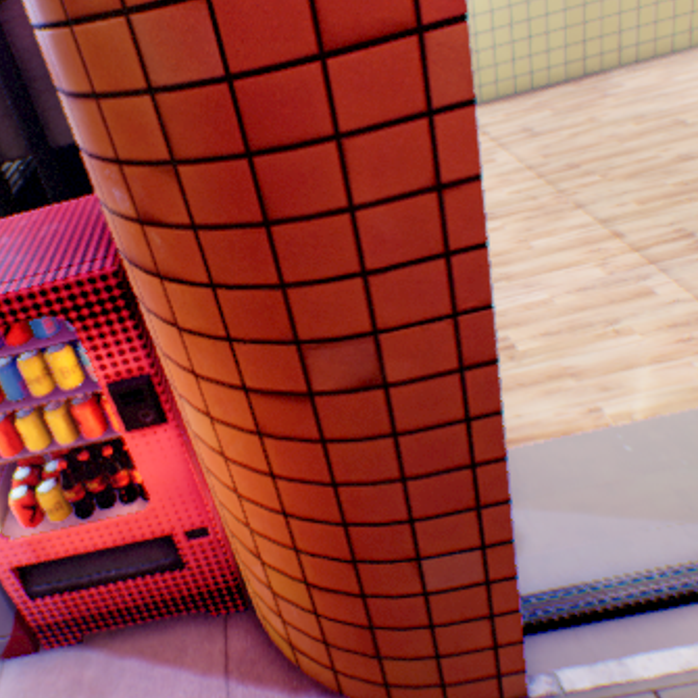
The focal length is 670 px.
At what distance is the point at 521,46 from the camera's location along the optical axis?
353 inches

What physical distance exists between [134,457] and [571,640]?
2.08 meters

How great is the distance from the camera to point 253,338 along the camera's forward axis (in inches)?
78.2

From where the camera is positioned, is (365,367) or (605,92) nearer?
(365,367)

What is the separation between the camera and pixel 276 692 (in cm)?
323

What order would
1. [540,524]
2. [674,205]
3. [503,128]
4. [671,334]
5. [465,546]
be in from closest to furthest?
1. [465,546]
2. [540,524]
3. [671,334]
4. [674,205]
5. [503,128]

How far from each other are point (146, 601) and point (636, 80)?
28.4ft

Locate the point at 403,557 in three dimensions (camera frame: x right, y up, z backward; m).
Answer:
(0.16, -0.72, -2.51)

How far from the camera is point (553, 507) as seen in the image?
3871 mm

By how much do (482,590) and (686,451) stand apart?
1953mm

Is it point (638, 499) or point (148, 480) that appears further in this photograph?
point (638, 499)

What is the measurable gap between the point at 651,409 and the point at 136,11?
151 inches

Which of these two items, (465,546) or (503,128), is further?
(503,128)

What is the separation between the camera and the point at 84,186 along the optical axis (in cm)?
988

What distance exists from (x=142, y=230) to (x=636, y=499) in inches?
119

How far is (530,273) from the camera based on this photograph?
573cm

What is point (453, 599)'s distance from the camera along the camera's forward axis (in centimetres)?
266

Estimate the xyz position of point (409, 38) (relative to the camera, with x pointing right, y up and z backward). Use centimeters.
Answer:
(13, 71, -149)

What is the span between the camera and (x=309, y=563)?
8.60 feet

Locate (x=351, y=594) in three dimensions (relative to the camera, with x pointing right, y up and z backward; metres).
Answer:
(-0.02, -0.91, -2.66)

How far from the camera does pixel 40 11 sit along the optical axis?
5.37 feet

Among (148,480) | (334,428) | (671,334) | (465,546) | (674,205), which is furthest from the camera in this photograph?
(674,205)

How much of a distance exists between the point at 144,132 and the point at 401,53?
0.68m
